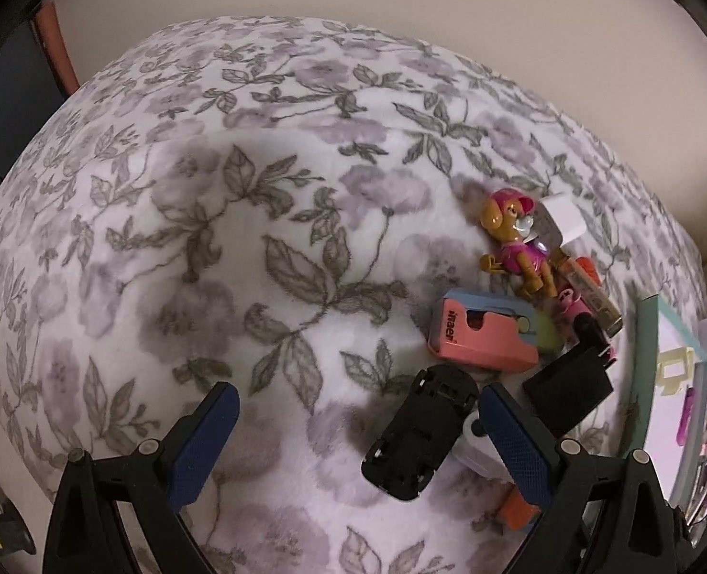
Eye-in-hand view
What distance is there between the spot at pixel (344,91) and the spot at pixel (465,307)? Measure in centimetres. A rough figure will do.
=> Around 23 centimetres
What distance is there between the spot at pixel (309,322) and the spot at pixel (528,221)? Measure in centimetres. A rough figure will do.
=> Around 16 centimetres
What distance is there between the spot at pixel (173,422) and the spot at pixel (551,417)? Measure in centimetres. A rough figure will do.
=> Around 22 centimetres
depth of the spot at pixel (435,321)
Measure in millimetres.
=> Around 164 millimetres
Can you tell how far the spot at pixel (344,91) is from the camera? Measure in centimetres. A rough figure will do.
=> Around 24 centimetres
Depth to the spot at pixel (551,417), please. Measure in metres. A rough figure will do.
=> Around 0.13 metres
